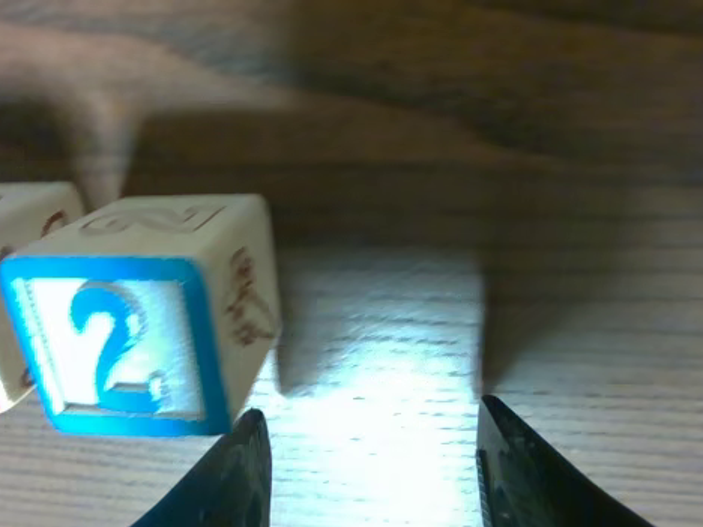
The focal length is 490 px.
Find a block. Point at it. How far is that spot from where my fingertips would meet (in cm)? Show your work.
Where the fingertips would meet: at (359, 446), depth ≈ 9.5 cm
Block: at (140, 293), depth ≈ 6.6 cm
Ahead = object depth - fingertip depth = 6.6 - 9.5 = -2.9 cm
Right of the fingertips ≈ -2.9 cm
Down from the fingertips ≈ -3.1 cm
Straight-line distance = √(ahead² + right² + down²) = √((-2.9)² + (-2.9)² + (-3.1)²) = 5.1 cm
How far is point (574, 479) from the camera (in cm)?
6.3
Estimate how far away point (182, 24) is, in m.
0.08
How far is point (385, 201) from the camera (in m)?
0.09
